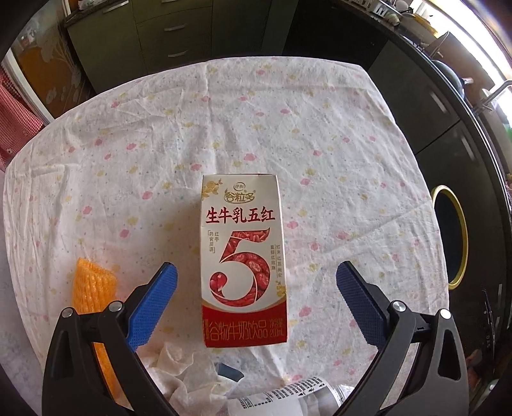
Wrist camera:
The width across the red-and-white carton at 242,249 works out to 2 inches.
